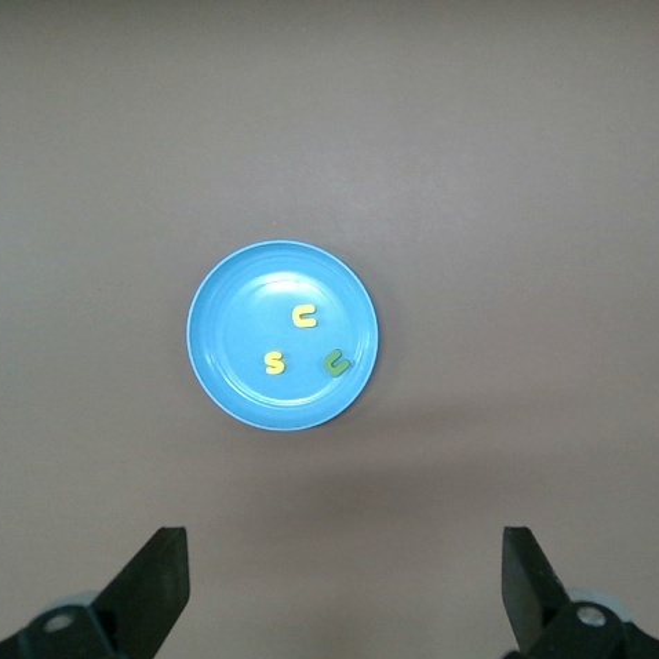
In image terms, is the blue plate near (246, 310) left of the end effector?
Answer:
yes
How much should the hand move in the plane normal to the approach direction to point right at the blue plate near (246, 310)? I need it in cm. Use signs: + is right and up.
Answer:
[-13.3, 5.4]
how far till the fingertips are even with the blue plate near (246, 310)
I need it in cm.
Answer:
40.9
